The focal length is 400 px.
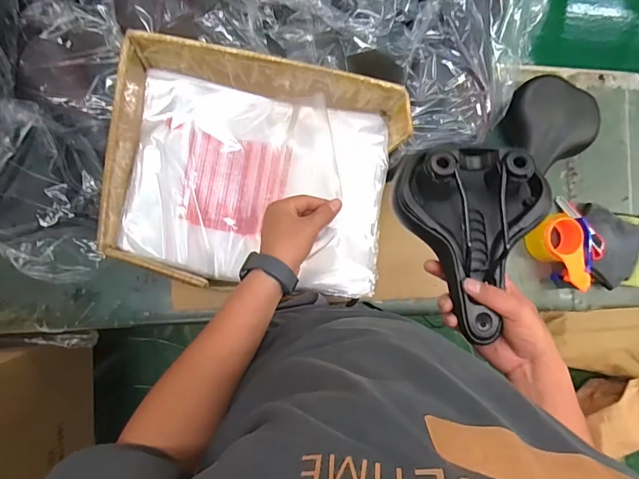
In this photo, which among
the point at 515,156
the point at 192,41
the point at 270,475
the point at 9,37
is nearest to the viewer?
the point at 270,475

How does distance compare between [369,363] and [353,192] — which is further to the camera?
[353,192]

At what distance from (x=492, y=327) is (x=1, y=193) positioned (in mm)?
700

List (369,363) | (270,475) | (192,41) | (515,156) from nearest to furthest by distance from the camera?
1. (270,475)
2. (369,363)
3. (515,156)
4. (192,41)

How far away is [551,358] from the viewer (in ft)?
1.457

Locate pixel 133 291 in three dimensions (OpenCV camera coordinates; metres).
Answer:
(-0.336, 0.094, 0.715)

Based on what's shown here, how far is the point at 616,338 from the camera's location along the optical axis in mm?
1460

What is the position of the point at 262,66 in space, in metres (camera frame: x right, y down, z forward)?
(-0.082, -0.250, 0.575)

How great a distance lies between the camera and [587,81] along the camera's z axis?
88.5cm

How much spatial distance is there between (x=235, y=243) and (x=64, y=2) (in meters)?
0.475

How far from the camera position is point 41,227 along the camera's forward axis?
606 mm

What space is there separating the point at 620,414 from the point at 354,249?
4.456ft

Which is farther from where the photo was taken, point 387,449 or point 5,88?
point 5,88

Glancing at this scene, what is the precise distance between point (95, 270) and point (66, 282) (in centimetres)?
4.8

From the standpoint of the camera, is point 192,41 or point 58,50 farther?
point 58,50

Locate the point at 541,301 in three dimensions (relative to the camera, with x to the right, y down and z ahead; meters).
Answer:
(0.488, 0.136, 0.872)

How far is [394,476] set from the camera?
7.35 inches

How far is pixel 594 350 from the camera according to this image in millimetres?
1469

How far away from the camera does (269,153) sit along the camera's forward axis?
2.133 feet

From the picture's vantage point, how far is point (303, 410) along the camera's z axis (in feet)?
0.776

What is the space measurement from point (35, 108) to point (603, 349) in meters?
1.817

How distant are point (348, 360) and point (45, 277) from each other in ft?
1.980

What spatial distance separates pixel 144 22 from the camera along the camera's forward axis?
0.562 meters
